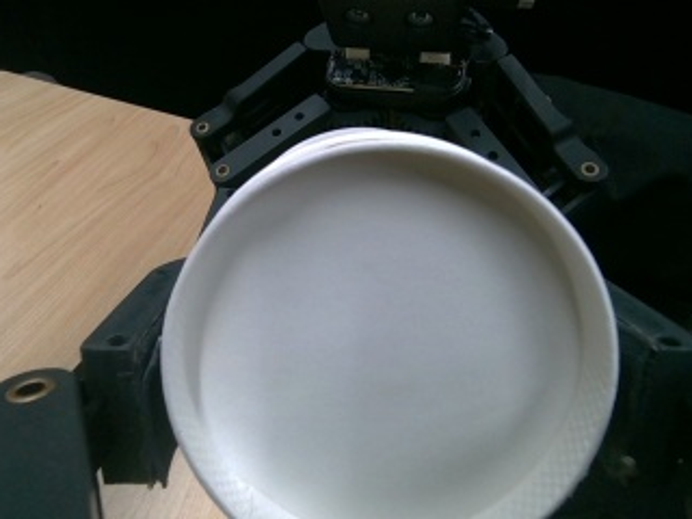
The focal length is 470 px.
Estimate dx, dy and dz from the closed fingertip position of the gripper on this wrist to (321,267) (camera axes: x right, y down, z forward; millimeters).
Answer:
(-7, -5, -40)

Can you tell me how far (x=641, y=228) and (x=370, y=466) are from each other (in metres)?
0.316

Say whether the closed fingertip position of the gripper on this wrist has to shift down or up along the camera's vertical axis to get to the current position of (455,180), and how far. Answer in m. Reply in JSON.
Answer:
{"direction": "up", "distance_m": 0.018}

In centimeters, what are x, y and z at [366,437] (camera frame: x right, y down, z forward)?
(0.3, 2.9, 7.6)

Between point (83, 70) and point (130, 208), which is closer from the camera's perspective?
point (130, 208)

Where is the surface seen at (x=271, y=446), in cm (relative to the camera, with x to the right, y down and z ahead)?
(-1.2, 3.0, 7.5)

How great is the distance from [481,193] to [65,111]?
1.749 ft

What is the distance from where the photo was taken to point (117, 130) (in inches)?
18.35

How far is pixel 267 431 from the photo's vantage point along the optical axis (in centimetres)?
7.5

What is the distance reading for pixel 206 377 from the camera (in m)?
0.074

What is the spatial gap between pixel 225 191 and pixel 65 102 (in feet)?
1.488

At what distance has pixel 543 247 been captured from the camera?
0.072 metres

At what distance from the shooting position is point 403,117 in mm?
161

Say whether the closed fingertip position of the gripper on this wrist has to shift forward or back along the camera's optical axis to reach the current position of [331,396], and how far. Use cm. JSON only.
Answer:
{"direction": "back", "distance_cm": 3.8}

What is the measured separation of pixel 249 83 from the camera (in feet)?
0.547

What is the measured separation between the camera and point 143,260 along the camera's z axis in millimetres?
346

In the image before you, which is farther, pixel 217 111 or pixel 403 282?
pixel 217 111

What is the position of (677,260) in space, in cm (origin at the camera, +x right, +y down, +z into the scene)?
(22.7, 0.1, 33.5)

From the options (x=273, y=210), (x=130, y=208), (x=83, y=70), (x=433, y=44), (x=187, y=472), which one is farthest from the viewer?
(x=83, y=70)

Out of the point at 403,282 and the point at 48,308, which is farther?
the point at 48,308

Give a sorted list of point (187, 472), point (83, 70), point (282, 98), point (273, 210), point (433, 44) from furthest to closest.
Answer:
1. point (83, 70)
2. point (187, 472)
3. point (282, 98)
4. point (433, 44)
5. point (273, 210)

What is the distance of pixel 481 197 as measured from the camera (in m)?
0.071

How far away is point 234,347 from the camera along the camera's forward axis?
2.89 inches

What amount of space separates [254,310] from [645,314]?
62 mm

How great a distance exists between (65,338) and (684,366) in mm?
312

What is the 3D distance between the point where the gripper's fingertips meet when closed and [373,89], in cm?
7.6

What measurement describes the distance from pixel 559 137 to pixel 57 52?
1.281 metres
